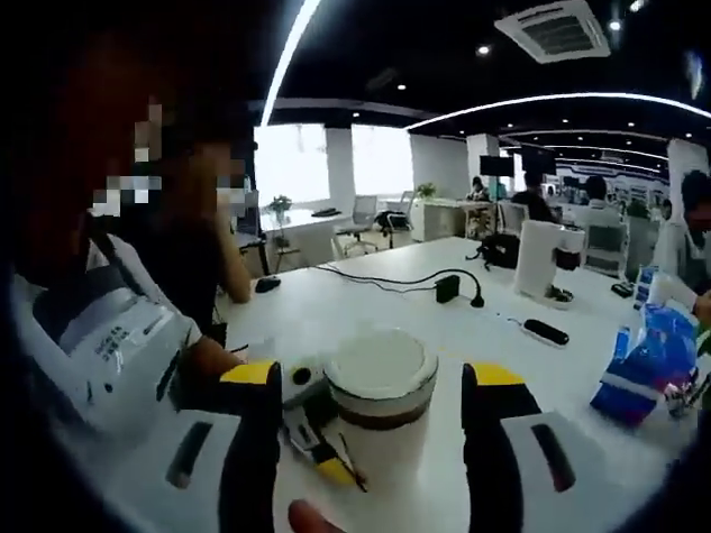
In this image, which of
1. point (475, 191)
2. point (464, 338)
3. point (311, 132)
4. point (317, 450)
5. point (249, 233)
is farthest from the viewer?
point (311, 132)

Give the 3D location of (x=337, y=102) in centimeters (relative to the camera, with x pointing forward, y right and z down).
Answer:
(377.7, -39.5, -315.7)

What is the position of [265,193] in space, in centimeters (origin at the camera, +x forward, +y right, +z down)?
(426.3, -177.7, -141.5)

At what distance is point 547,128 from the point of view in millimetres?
3263

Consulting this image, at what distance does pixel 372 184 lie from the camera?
5291mm

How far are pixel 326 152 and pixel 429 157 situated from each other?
8.582 feet

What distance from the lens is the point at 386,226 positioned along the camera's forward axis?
3.08m

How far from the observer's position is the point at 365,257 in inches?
41.02

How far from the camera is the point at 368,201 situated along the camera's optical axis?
379.1 centimetres

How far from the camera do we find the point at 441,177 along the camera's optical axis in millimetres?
5499

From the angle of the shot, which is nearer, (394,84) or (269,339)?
(269,339)

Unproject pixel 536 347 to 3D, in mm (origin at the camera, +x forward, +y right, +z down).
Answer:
(351, 357, 166)

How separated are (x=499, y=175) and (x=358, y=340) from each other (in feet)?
14.41

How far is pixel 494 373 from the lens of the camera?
0.268 ft

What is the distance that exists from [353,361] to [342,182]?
206.90 inches

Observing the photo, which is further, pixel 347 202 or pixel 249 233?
pixel 347 202

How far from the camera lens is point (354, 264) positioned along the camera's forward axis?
0.96 metres

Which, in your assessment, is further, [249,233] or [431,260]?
[249,233]

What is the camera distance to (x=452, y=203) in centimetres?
367.7

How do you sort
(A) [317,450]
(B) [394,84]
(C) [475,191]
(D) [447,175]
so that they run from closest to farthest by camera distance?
(A) [317,450] → (B) [394,84] → (C) [475,191] → (D) [447,175]

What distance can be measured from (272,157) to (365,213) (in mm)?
2331

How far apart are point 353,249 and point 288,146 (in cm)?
274.3

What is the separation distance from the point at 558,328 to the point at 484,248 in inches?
20.55
